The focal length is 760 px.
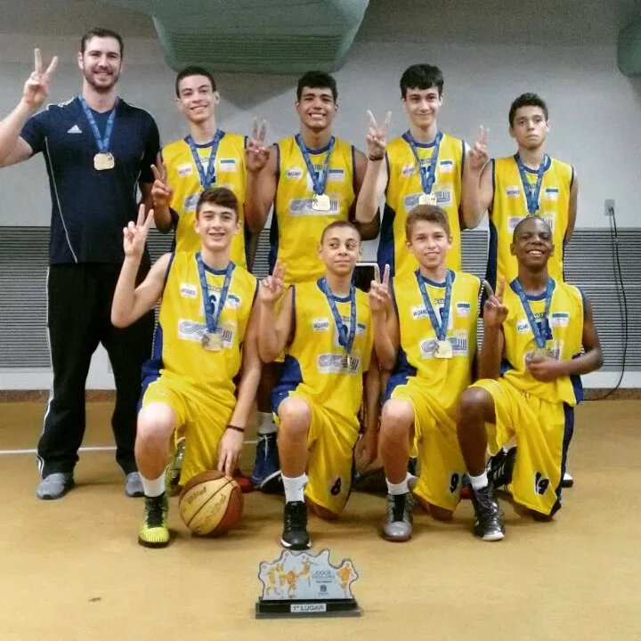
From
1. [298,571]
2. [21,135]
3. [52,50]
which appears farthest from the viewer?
[52,50]

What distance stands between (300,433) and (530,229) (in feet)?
4.36

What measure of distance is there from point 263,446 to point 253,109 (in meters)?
3.22

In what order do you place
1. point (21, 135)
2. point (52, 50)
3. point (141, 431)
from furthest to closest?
point (52, 50) → point (21, 135) → point (141, 431)

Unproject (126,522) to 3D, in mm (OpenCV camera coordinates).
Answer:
(-823, 857, 3244)

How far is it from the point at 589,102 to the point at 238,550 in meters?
5.04

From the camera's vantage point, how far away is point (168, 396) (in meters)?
3.04

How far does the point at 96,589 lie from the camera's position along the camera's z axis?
2537mm

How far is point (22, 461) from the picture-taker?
423cm

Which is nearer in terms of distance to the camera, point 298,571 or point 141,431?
point 298,571

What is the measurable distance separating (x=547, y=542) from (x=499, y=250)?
170 cm

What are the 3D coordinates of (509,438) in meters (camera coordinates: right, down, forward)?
(0.83, 0.51, 3.33)

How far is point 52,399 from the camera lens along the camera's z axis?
145 inches

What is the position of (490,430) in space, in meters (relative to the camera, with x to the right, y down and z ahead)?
(0.75, 0.49, 3.38)

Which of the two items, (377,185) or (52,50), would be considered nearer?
(377,185)

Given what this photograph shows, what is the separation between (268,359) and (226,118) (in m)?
3.36

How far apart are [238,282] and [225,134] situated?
0.97 m

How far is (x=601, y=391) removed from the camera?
6.40m

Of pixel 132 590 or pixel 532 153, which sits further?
pixel 532 153

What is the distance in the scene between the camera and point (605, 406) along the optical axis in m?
6.02

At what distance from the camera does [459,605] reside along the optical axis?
7.94 feet

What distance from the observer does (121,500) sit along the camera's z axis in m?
3.55

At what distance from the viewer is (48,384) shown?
19.9 feet
